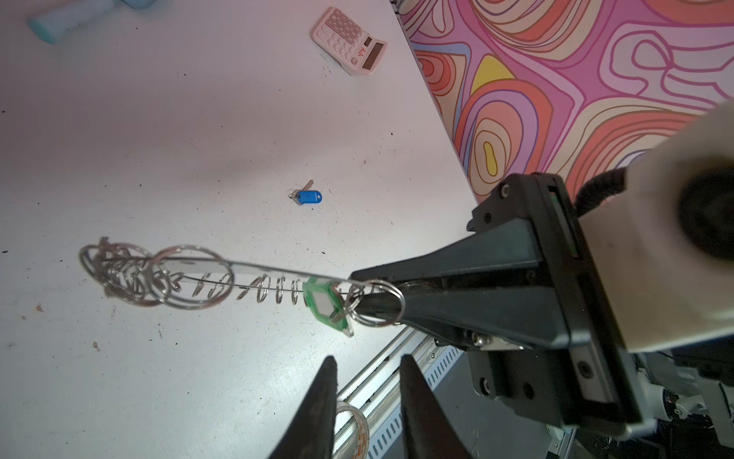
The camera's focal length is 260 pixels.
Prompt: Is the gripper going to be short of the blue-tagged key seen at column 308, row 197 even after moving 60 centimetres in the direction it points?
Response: no

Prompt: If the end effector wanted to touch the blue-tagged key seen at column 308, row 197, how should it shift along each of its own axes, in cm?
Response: left 10 centimetres, down 7 centimetres and forward 37 centimetres

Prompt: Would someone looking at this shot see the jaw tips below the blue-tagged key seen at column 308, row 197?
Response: yes

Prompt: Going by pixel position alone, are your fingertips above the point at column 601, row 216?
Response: no

